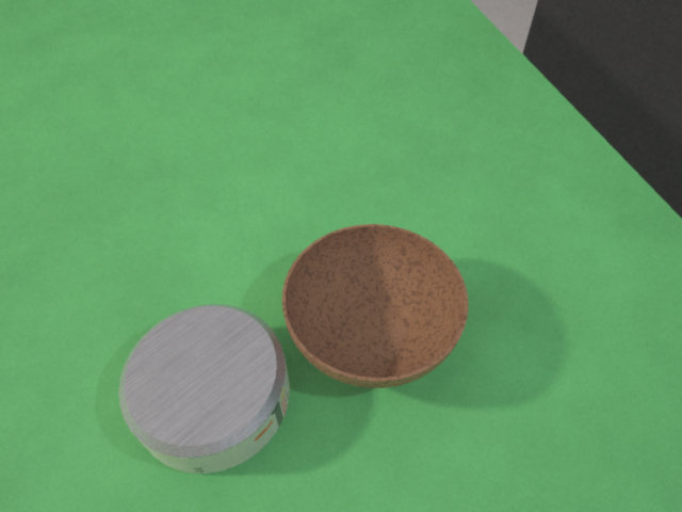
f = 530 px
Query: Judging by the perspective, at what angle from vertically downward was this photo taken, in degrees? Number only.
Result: 37
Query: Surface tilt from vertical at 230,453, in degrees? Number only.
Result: 1
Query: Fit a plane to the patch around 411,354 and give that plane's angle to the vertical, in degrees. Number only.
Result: 53
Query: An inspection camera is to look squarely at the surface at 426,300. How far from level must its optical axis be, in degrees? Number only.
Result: 45
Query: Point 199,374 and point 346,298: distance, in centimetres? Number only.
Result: 10.3
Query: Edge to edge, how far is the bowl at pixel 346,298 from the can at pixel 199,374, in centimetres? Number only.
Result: 0.7
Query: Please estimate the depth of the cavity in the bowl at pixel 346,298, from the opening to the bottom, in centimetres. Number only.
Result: 4.0
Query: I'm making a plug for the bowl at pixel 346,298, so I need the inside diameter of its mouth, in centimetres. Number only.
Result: 9.7
